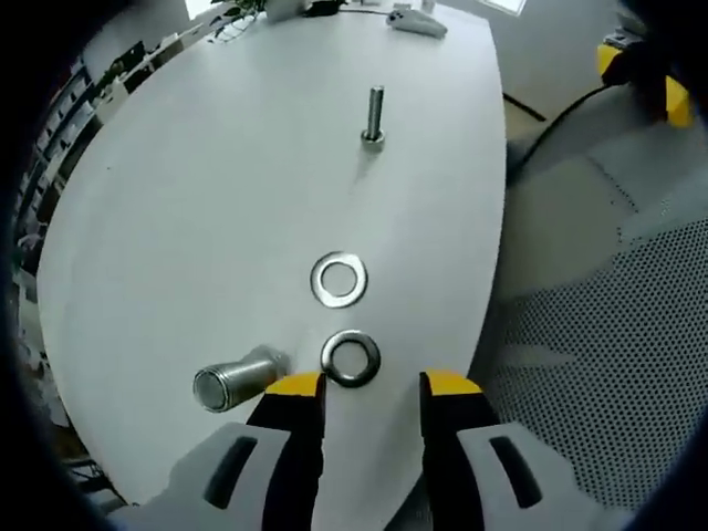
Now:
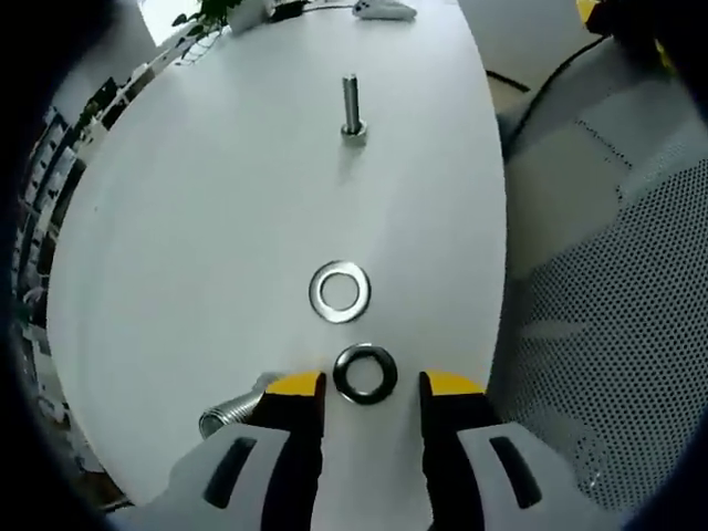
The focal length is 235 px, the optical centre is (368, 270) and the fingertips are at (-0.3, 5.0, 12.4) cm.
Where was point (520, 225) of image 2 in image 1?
[511, 249]
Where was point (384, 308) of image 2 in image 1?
[379, 300]
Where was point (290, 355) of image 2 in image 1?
[285, 335]
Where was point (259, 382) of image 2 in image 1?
[253, 352]
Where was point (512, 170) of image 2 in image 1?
[513, 196]
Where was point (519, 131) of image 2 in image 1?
[526, 159]
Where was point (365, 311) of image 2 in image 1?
[360, 300]
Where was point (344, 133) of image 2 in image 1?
[363, 138]
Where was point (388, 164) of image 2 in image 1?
[400, 172]
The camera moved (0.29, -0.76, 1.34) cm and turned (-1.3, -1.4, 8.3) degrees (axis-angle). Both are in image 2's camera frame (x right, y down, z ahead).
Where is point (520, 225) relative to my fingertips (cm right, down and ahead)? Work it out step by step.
In image 1: (511, 249)
Lens distortion: too large to triangulate
Estimated depth ≈ 16.0 cm
Right of the camera ≈ 12.4 cm
Down from the camera ≈ -3.7 cm
Offset = (right, down, depth) - fingertips = (12.4, -3.7, 16.0) - (-0.3, 5.0, 12.4) = (12.7, -8.7, 3.6) cm
Between the fingers? no
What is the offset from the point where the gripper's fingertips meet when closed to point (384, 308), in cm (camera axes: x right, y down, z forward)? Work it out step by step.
In image 1: (379, 300)
Lens distortion: small
Without the rotation = (379, 300) rotated by (1.3, 1.4, -8.3) degrees = (389, 292)
Parallax in y = 292 - 308 = -16 px
Pixels from centre = 292 - 270 = 22 px
Depth = (focal length * move down - pixels from centre * move ahead) / parallax = (235 * (-0.76) - 22 * 1.34) / (-16) = (-178.6 - 29.48) / (-16) = -208.08 / (-16) = 13.0 cm
Right of the camera = (x - centre x) * depth / focal length = (384 - 368) * 13.0 / 235 = 0.9 cm
Down from the camera = (y - centre y) * depth / focal length = (308 - 270) * 13.0 / 235 = 2.1 cm
Offset = (right, down, depth) - fingertips = (0.9, 2.1, 13.0) - (-0.3, 5.0, 12.4) = (1.2, -2.9, 0.6) cm
Between the fingers? no
